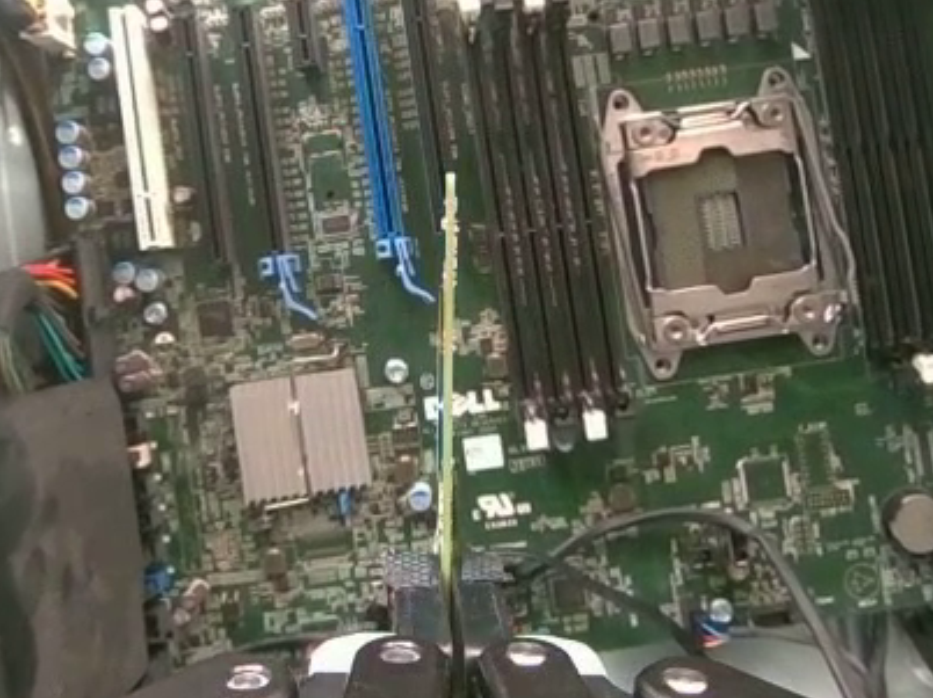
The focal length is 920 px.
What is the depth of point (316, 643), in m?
0.32
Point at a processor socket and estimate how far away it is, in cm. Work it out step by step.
Position in the image: (734, 249)
Endpoints: (710, 105), (746, 339)
Size in the image = √((746 − 710)² + (339 − 105)²) = 237 px
Physical size ≈ 8.3 cm
Depth = focal length × physical size / size in the image = 920 × 8.3 / 237 = 32.2 cm
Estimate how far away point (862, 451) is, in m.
0.32
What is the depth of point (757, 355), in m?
0.32
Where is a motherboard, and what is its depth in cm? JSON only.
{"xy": [657, 24], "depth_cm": 32.5}
